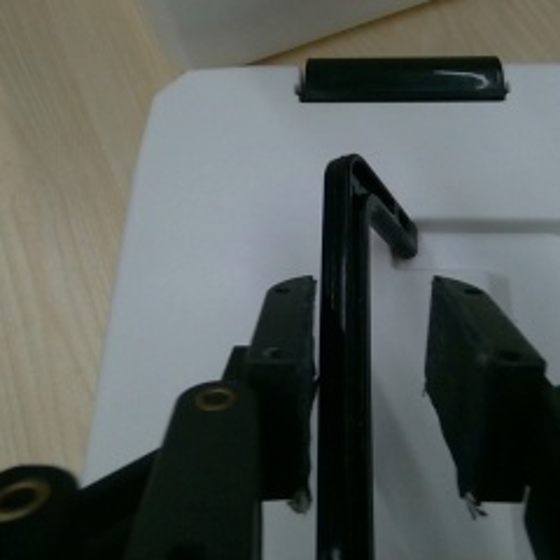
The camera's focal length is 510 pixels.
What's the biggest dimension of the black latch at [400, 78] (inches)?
2.7 inches.

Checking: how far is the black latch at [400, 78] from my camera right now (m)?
0.168 metres.

